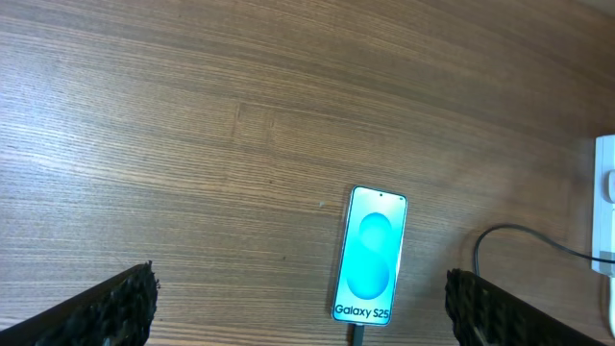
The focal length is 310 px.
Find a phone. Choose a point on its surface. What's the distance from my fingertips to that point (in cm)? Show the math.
Where the fingertips would meet: pixel (305, 284), depth ≈ 9.5 cm
Phone: pixel (379, 207), depth ≈ 35.1 cm
Ahead = object depth - fingertip depth = 35.1 - 9.5 = 25.6 cm
Right of the fingertips ≈ 8.1 cm
Down from the fingertips ≈ 0.4 cm
Total distance = sqrt(ahead^2 + right^2 + down^2) = sqrt(25.6^2 + 8.1^2 + 0.4^2) = 26.9 cm
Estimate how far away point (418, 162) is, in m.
0.38
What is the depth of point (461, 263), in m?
0.39
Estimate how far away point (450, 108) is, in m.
0.40
